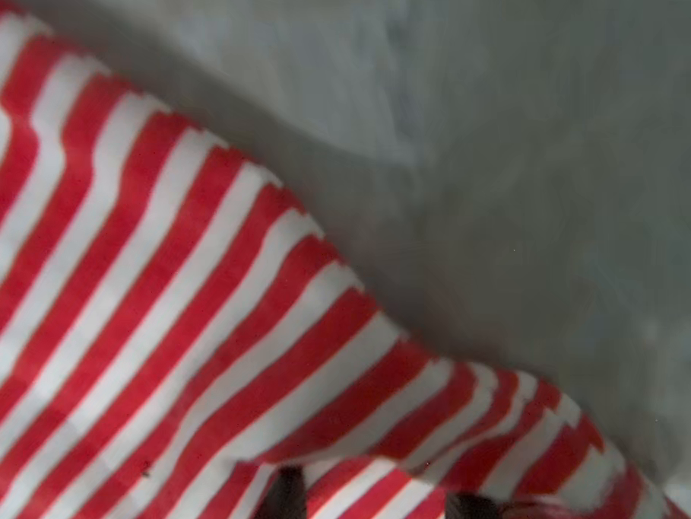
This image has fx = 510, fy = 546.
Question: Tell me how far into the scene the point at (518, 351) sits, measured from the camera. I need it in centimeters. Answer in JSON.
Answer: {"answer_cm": 8.2}

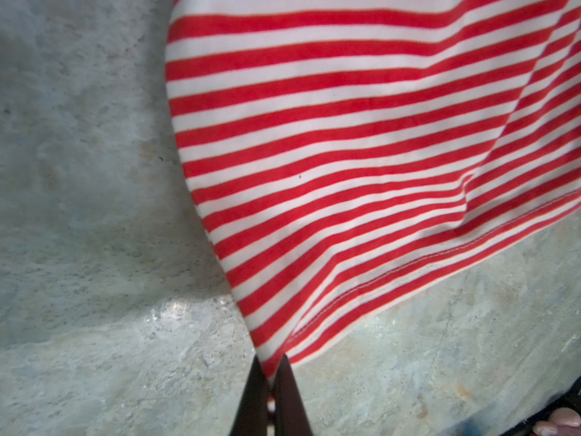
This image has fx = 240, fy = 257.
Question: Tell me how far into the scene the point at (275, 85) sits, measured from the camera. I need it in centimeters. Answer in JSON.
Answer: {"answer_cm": 8.8}

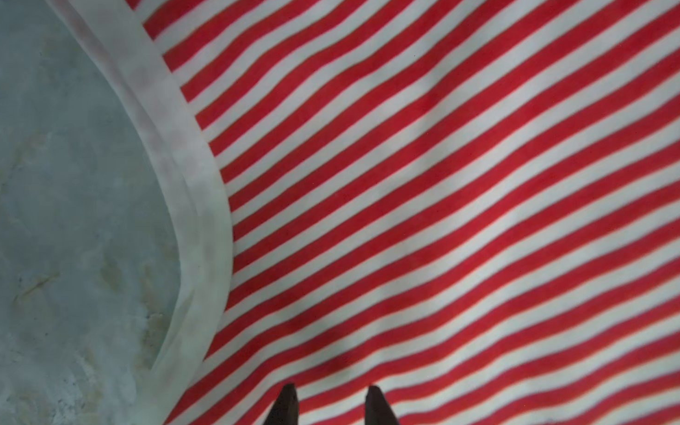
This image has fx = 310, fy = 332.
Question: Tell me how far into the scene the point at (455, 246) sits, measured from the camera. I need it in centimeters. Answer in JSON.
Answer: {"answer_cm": 10.3}

